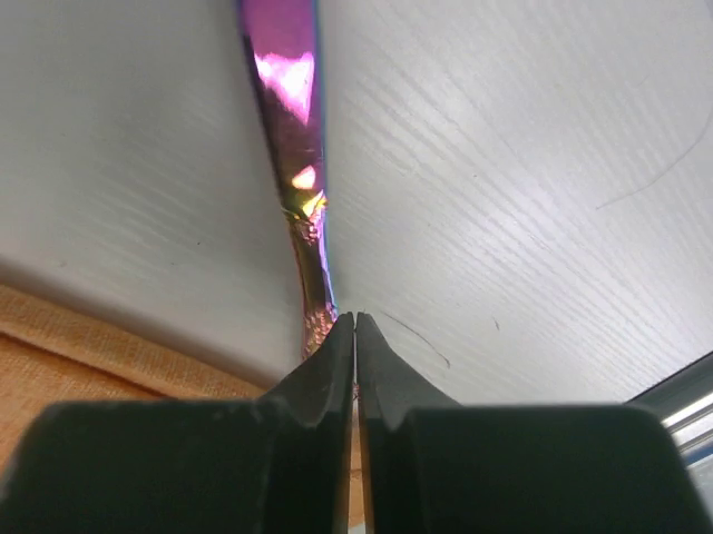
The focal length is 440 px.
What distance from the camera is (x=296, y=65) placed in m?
0.101

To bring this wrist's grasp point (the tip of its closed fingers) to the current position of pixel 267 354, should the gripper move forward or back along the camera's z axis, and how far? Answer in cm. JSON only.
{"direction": "forward", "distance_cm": 2.4}

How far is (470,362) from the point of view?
7.64 inches

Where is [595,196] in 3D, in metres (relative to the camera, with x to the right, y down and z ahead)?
(0.083, -0.027, 0.151)

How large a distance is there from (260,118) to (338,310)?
7.5 centimetres

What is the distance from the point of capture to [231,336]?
166 millimetres

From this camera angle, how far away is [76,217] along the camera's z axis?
0.130 m

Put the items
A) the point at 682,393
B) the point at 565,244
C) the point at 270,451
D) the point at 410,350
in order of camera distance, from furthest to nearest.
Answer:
the point at 682,393
the point at 410,350
the point at 565,244
the point at 270,451

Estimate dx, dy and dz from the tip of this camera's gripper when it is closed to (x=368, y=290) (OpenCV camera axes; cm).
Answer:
(0.5, -1.1, 1.2)

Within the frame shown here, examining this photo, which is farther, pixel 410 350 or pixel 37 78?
pixel 410 350

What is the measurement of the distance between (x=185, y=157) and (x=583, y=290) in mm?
157

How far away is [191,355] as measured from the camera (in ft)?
0.550

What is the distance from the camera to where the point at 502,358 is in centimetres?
19.6

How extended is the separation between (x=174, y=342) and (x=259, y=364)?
1.33 inches

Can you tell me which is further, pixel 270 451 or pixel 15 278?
pixel 15 278

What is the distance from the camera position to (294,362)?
178mm

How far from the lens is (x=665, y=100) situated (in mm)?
133

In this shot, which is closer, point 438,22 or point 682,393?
point 438,22

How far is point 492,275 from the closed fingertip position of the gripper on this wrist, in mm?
58

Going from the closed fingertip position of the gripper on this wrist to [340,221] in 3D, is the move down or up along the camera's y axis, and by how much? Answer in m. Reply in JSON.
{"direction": "up", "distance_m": 0.034}

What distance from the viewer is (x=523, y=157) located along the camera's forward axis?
138mm

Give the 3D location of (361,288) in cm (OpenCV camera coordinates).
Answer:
(0.1, 0.6, 16.1)

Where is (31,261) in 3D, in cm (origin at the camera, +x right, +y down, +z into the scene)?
(-10.3, -0.3, 13.6)

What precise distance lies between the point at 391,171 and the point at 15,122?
4.05 inches

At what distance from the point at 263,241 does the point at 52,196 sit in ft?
0.202

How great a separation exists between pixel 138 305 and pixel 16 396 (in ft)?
0.169

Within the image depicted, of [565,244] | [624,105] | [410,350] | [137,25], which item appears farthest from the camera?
[410,350]
